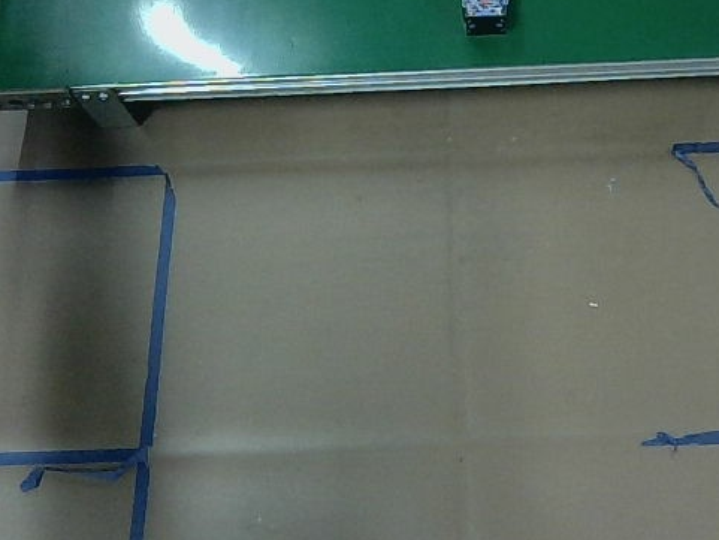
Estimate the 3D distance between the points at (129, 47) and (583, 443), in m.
0.485
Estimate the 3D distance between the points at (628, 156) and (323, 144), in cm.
25.9
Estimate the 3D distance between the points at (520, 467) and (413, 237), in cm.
20.4
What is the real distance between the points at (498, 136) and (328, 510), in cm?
33.4
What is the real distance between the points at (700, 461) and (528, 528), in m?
0.137
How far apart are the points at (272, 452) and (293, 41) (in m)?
0.329
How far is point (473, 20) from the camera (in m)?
0.843
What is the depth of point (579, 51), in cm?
83.8
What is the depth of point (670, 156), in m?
0.875
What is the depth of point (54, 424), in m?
0.807
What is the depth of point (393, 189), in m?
0.876
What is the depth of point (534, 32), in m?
0.855
